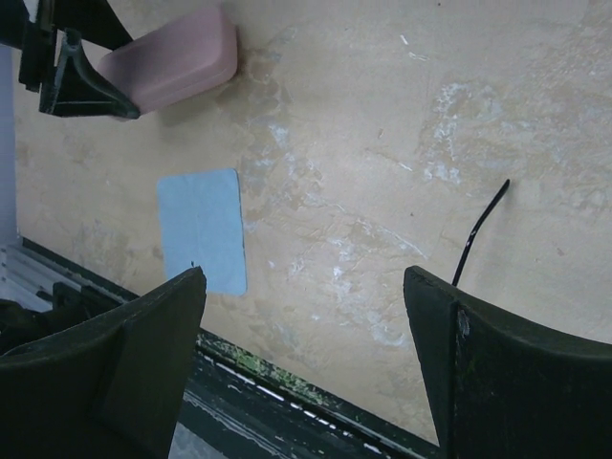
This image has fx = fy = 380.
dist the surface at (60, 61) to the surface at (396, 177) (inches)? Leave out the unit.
10.9

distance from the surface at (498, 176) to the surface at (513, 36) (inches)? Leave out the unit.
3.8

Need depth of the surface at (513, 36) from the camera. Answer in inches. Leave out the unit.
10.1

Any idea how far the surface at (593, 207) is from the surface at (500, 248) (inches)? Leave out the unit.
2.4

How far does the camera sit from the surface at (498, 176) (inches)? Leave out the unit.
10.7

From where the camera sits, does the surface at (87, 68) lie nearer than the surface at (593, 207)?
no

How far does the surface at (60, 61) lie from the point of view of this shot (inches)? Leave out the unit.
11.1

